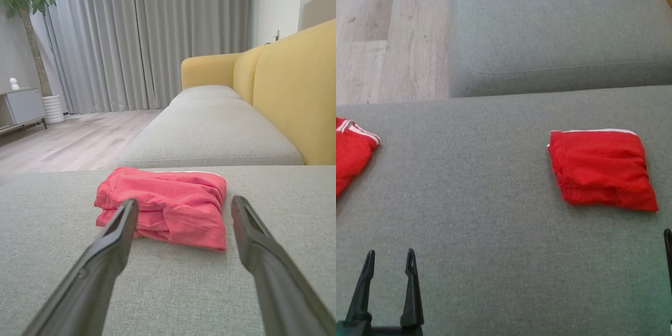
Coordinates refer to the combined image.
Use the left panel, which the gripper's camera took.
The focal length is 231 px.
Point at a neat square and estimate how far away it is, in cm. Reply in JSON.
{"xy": [167, 210], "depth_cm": 24.3}
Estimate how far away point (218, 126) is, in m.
0.810
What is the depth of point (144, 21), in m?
3.176
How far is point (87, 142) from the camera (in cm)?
218.2
